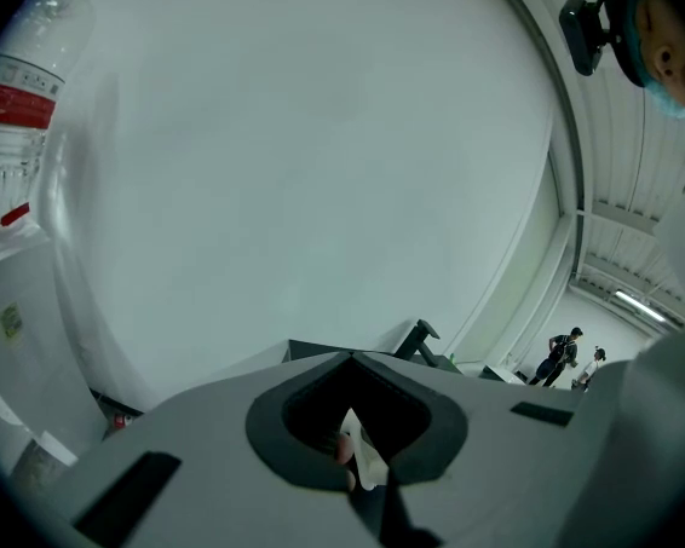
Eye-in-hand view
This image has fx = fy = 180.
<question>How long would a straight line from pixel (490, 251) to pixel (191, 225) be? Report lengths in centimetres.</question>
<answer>About 96.5 cm</answer>
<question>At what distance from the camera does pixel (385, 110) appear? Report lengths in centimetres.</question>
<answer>About 30.6 cm</answer>
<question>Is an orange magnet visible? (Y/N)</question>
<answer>N</answer>
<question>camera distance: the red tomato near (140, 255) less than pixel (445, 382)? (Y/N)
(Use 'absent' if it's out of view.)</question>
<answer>absent</answer>
